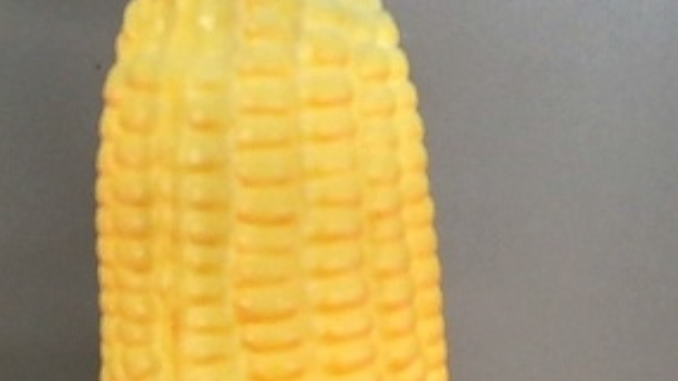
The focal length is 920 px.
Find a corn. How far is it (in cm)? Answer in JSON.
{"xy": [270, 279], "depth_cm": 10.8}
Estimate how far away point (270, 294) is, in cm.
10.8
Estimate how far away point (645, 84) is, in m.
0.294
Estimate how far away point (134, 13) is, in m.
0.115
